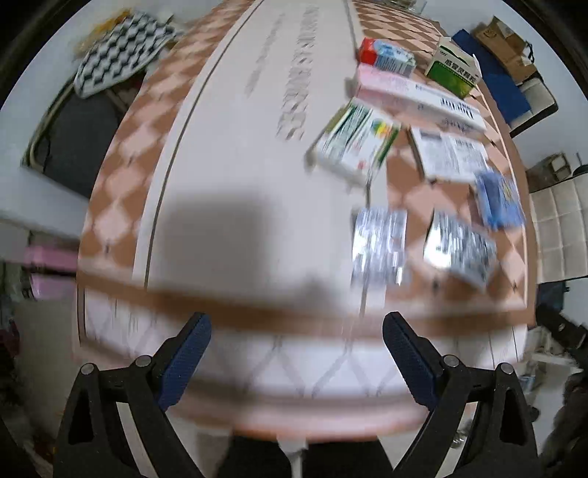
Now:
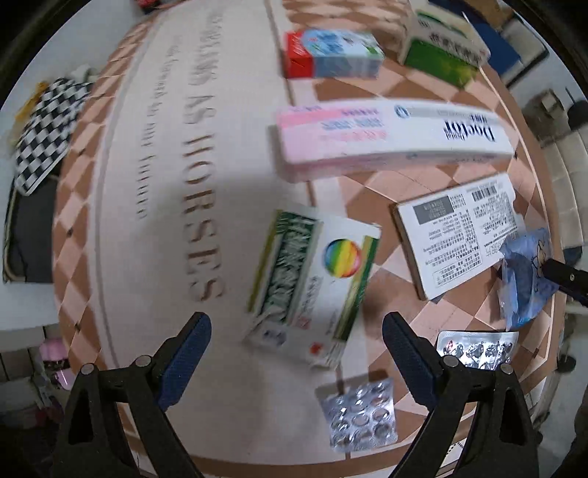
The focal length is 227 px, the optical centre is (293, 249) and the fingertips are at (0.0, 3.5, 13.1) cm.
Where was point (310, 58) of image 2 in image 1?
[375, 54]
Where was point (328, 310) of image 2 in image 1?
[370, 148]
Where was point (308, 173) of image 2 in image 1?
[367, 97]
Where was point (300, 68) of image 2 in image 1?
[367, 58]
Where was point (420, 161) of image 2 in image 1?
[425, 116]
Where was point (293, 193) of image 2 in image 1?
[358, 101]
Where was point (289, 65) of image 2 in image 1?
[360, 55]
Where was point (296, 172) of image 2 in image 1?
[362, 93]
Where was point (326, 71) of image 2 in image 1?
[382, 64]
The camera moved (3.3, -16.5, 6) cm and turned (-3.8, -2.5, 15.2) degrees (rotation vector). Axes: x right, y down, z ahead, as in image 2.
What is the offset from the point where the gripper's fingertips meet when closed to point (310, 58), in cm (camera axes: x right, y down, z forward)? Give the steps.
Match in image 1: (375, 54)
Lens distortion: too large to triangulate
Depth ~ 14.0 cm
Right of the camera ~ 1.4 cm
Down from the camera ~ -16.2 cm
Offset = (right, down, depth) - fingertips = (1.4, -16.2, 14.0) - (0.0, 3.5, 13.1) = (1.4, -19.7, 0.9) cm
Between the fingers? no
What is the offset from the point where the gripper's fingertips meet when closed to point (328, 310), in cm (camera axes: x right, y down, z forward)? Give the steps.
Match in image 1: (370, 148)
Lens distortion: too large to triangulate
Depth ~ 14.2 cm
Right of the camera ~ 2.2 cm
Down from the camera ~ 4.0 cm
Offset = (right, down, depth) - fingertips = (2.2, 4.0, 14.2) - (0.0, 3.5, 13.1) = (2.2, 0.5, 1.1) cm
Between the fingers? maybe
